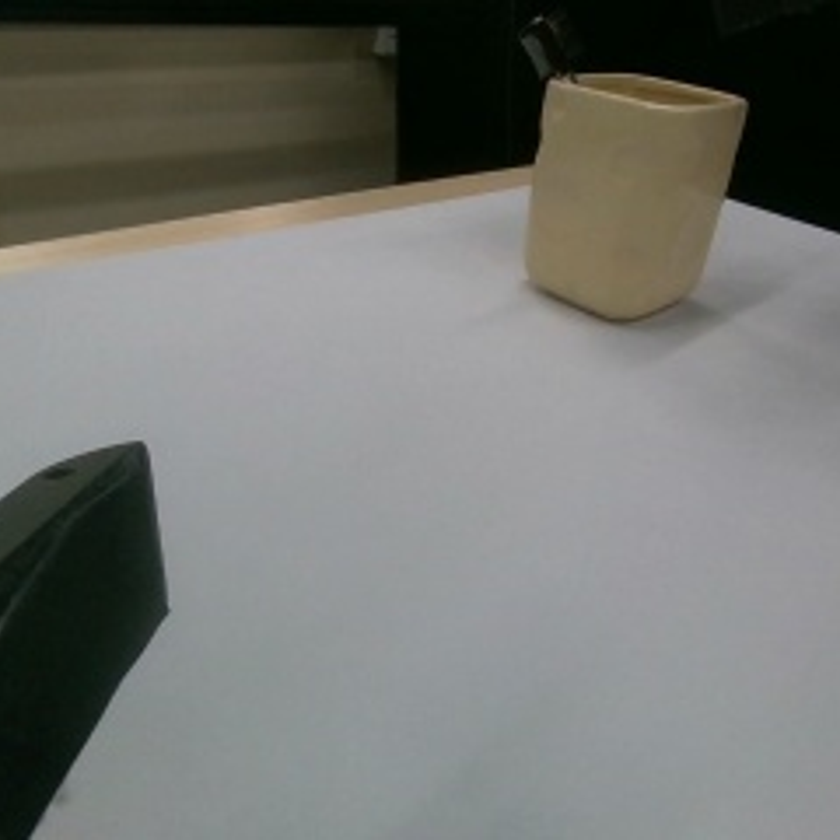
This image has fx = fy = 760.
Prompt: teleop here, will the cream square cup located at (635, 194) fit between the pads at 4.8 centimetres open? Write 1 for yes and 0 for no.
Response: 0

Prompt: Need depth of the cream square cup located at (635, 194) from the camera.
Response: 359 millimetres.

